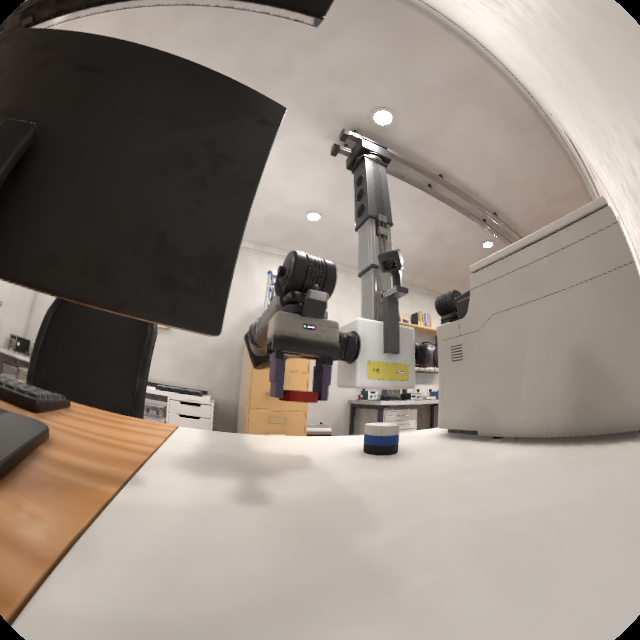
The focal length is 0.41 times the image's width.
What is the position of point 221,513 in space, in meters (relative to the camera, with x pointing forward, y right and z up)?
(0.129, -0.064, -0.125)

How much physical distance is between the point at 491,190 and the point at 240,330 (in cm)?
270.9

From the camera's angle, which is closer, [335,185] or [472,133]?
[472,133]

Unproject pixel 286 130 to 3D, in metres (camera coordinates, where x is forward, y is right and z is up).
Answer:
(1.432, -0.225, 1.270)

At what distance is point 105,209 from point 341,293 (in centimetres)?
304.0

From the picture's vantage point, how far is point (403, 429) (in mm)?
2373

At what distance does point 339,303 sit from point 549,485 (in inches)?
118.22

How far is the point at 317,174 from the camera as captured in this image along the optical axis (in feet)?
6.027

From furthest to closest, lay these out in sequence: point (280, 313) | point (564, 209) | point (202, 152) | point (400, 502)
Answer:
point (564, 209) > point (280, 313) > point (202, 152) > point (400, 502)

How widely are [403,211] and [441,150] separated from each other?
2.496 ft

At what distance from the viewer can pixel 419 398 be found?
285.4cm

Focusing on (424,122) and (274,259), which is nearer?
(424,122)

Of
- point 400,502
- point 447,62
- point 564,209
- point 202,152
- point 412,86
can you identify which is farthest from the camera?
point 564,209

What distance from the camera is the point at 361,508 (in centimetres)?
15.7

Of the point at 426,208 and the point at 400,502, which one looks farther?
the point at 426,208

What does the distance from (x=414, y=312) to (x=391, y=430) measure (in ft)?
11.308

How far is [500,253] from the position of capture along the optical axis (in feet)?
1.385

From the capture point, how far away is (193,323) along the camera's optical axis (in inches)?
8.35

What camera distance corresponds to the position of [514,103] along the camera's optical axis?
2.960 feet

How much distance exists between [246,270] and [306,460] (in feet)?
8.810

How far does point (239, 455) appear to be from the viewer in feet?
0.957

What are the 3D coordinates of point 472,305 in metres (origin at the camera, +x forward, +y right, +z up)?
(0.481, 0.316, 0.030)

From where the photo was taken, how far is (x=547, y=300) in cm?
32.0
